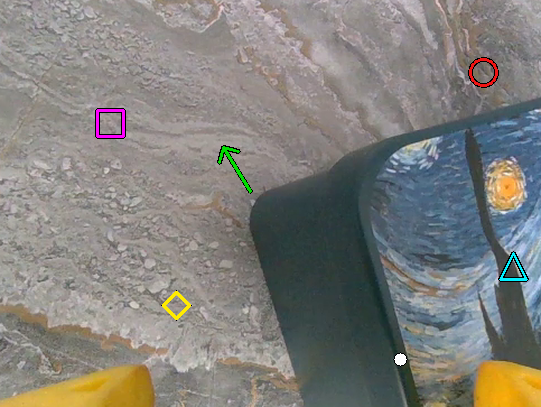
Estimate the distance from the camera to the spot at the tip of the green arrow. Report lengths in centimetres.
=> 15.2 cm
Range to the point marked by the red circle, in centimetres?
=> 19.8 cm
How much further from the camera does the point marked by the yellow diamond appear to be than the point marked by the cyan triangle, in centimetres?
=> 4.4 cm
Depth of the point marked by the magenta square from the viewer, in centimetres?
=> 14.0 cm
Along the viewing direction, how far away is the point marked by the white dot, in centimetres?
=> 8.7 cm
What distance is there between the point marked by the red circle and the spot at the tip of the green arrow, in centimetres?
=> 13.0 cm
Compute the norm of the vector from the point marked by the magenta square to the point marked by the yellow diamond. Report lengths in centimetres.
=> 6.0 cm
